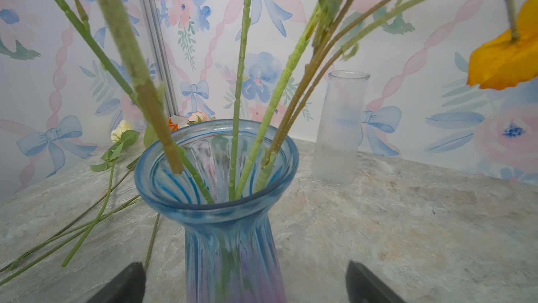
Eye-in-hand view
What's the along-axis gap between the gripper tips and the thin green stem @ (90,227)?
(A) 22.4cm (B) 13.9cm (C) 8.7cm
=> A
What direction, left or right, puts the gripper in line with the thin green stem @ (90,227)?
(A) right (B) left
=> B
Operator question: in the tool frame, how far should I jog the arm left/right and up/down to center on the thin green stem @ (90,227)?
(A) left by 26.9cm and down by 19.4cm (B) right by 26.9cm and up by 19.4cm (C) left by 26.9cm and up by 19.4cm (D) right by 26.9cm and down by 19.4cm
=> A
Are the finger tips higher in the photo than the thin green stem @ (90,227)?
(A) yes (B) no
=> B
